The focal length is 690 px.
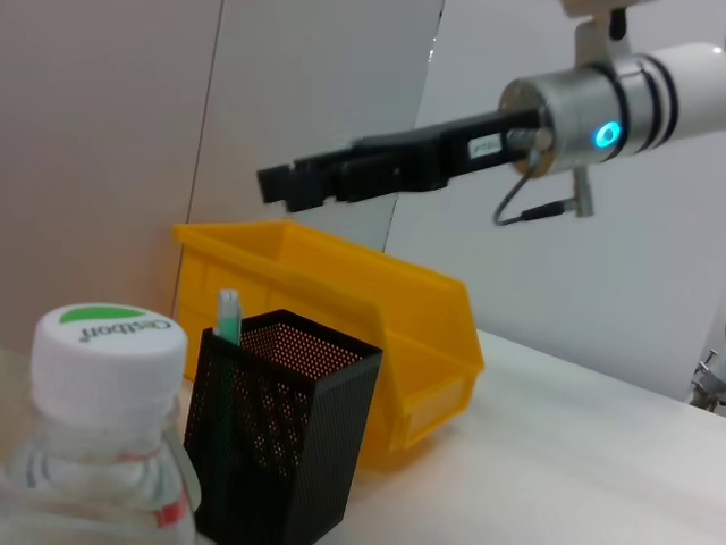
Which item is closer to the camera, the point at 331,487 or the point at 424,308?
the point at 331,487

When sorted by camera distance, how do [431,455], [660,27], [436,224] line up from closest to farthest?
[431,455] → [660,27] → [436,224]

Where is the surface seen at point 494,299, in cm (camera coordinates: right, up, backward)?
(17.8, -3.1, -88.6)

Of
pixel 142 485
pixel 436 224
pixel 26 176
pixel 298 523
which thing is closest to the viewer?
pixel 142 485

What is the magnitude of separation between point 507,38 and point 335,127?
10.55 inches

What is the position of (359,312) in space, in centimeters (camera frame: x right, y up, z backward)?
(0.2, -2.4, -43.8)

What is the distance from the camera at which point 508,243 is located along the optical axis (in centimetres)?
86.9

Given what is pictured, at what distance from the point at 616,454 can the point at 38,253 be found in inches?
18.81

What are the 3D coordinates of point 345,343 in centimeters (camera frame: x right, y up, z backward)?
(-0.6, -3.9, -39.3)

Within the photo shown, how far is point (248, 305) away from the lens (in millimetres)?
492

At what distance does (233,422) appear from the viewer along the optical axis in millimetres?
351

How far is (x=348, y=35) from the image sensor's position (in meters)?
0.686

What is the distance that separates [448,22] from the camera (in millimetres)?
856

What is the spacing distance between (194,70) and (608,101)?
0.972 ft

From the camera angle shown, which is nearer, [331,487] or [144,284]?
[331,487]

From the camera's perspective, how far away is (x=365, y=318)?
436 millimetres

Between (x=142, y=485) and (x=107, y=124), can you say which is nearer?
(x=142, y=485)

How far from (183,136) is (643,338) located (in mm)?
587

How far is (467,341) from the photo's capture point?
21.40 inches

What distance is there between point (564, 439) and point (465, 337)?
0.141 meters

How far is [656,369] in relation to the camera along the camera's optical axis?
2.700ft

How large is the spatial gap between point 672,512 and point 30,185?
497 millimetres

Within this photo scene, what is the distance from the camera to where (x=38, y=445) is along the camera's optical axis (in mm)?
151
